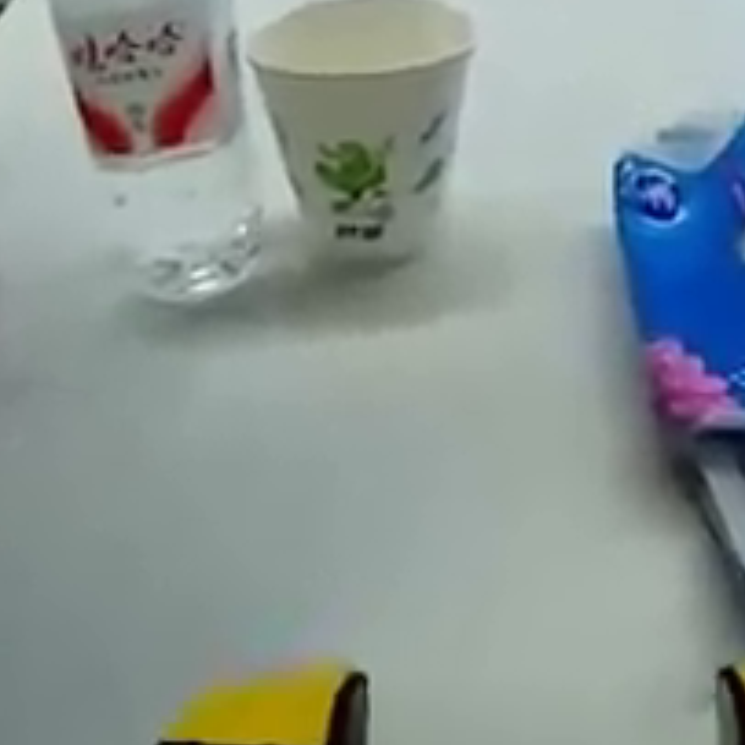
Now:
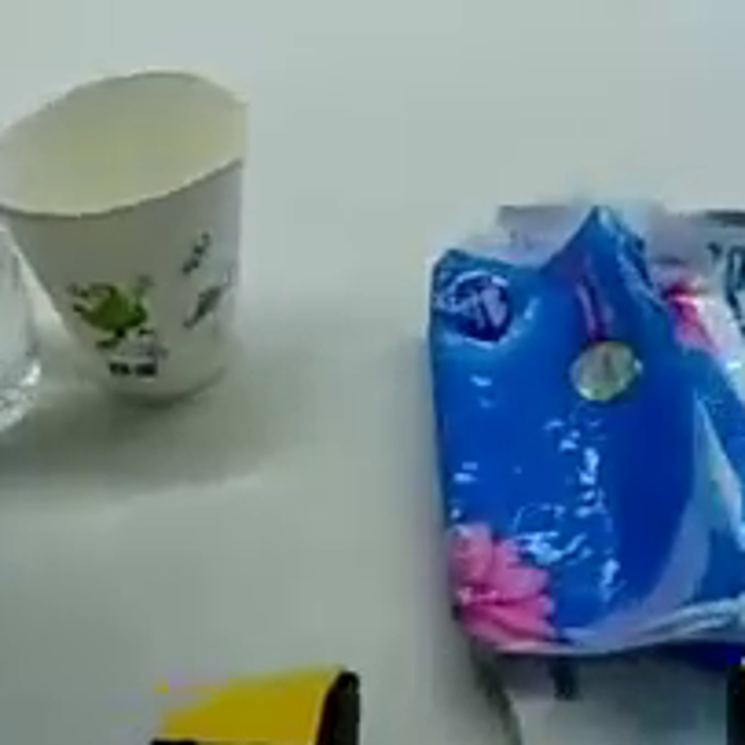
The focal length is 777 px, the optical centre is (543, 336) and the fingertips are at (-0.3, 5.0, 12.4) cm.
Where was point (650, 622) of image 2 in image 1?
out of view
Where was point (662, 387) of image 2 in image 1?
out of view
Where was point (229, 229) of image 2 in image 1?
[456, 114]
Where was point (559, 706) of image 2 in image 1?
[744, 484]
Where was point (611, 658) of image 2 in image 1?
out of view
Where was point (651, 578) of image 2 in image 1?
out of view
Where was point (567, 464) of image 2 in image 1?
[736, 308]
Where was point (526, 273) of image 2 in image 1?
[689, 176]
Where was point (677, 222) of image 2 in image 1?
out of view
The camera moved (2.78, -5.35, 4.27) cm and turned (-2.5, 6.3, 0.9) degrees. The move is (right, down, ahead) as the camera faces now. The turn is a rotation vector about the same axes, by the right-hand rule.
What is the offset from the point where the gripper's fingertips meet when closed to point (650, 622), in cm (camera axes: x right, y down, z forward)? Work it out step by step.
Same point in image 1: out of view, so can't triangulate
Estimated depth: about 15.9 cm
Right of the camera: about 2.3 cm
Down from the camera: about 6.2 cm
Offset = (right, down, depth) - fingertips = (2.3, 6.2, 15.9) - (-0.3, 5.0, 12.4) = (2.6, 1.2, 3.5) cm
If I closed now, would that point be between the fingertips? no
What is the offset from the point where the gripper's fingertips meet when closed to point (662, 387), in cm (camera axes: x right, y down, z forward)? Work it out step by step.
Same point in image 1: out of view, so can't triangulate
Estimated depth: about 19.9 cm
Right of the camera = (x - centre x) * depth / focal length = (662 - 543) * 19.9 / 777 = 3.0 cm
Down from the camera = (y - centre y) * depth / focal length = (387 - 336) * 19.9 / 777 = 1.3 cm
Offset = (right, down, depth) - fingertips = (3.0, 1.3, 19.9) - (-0.3, 5.0, 12.4) = (3.3, -3.7, 7.5) cm
If I closed now, would that point be between the fingertips? no
